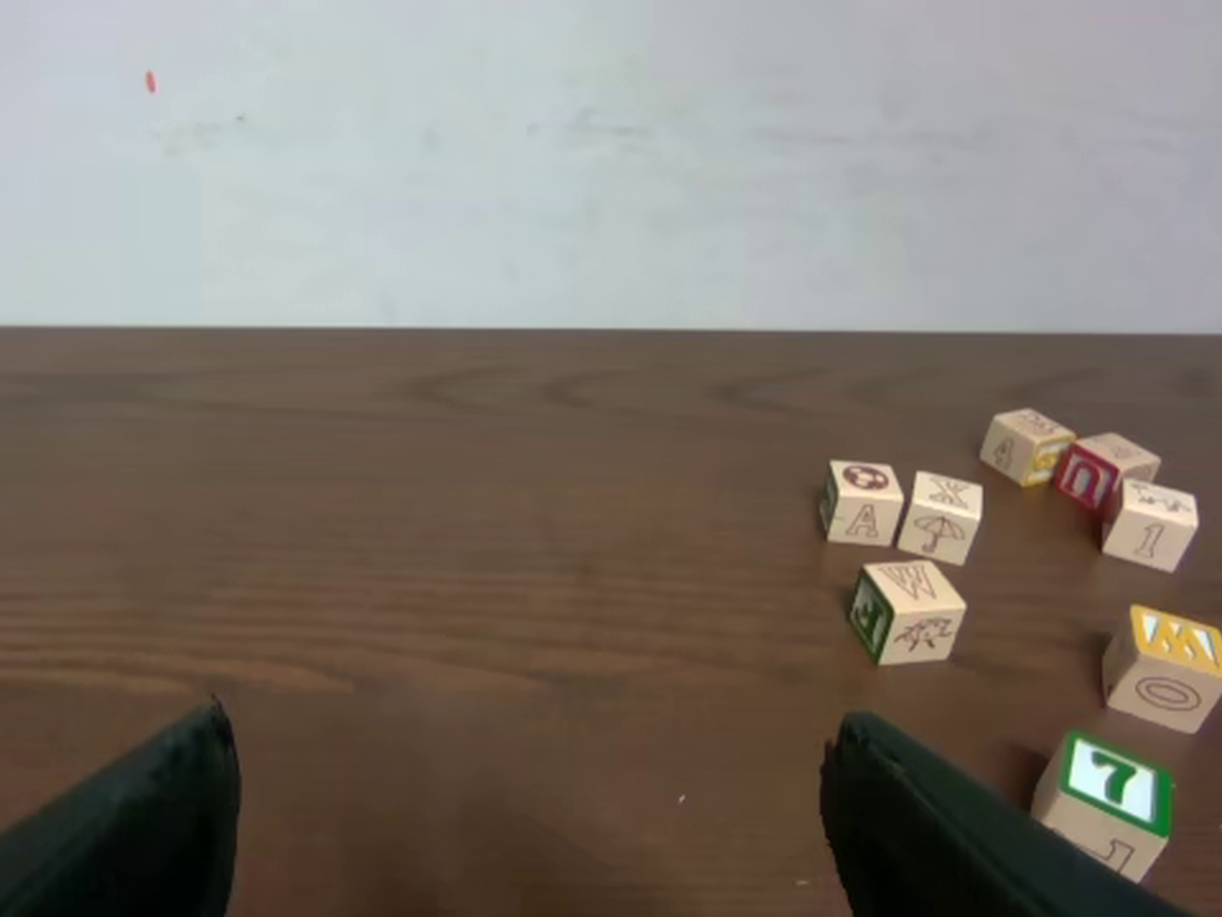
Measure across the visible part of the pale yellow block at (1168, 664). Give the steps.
Real size ≈ 4.1 cm
Endpoints: (1150, 720), (1184, 619)
Size in pixels = √((1184 − 1150)² + (720 − 619)²) = 107 px
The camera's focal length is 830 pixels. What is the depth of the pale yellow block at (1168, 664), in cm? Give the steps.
Distance = focal length × real size / size in pixels = 830 × 4.1 / 107 = 31.8 cm
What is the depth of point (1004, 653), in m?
0.344
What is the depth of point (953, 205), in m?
0.570
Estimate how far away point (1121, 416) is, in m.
0.522
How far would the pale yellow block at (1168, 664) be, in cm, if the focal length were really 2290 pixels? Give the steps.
Distance = focal length × real size / size in pixels = 2290 × 4.1 / 107 = 87.7 cm
